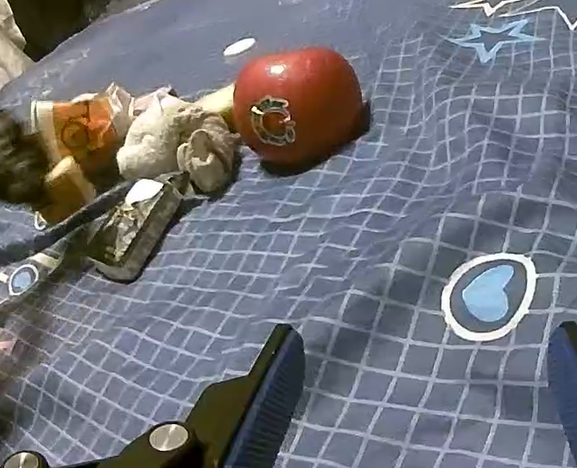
Along the camera's viewing axis, the surface at (223, 360) is 220 millimetres out.
The straight-line distance between the surface at (15, 19) and the surface at (223, 360) is 1830 millimetres.
Between the surface at (79, 398) and the surface at (127, 272), the nearer to the camera turns out to be the surface at (79, 398).
From the camera's viewpoint, the closer of the surface at (540, 319) and the surface at (5, 50) is the surface at (540, 319).
The depth of the surface at (15, 19) is 1573 millimetres.
The camera is separated from the surface at (112, 325) by 274 millimetres.
The segment joining the surface at (540, 319) and the surface at (127, 272) has a length of 232 millimetres.
